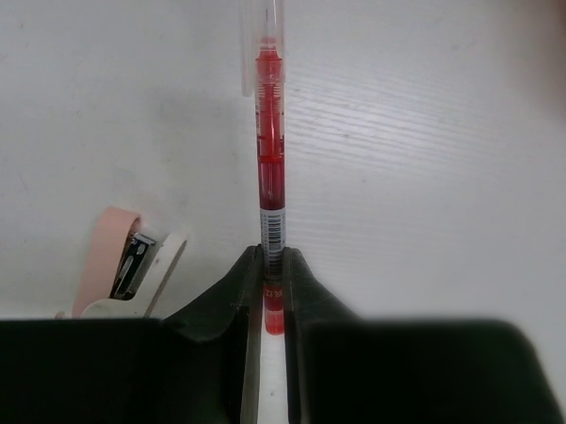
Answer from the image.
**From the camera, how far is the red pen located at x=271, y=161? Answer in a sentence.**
The red pen located at x=271, y=161 sits about 127 millimetres away.

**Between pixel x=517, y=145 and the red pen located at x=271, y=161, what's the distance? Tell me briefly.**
About 175 millimetres apart.

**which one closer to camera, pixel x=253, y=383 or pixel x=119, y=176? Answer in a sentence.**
That's pixel x=253, y=383.

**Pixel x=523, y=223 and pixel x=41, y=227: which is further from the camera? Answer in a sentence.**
The more distant is pixel x=523, y=223.

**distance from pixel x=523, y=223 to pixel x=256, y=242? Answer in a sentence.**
That's roughly 163 millimetres.

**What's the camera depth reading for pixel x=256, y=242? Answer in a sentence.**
The depth is 203 millimetres.

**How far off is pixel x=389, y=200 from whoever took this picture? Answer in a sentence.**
Its depth is about 211 millimetres.

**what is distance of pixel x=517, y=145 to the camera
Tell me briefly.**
220 millimetres, roughly.

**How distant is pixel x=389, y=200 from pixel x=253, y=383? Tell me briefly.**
Somewhere around 147 millimetres.

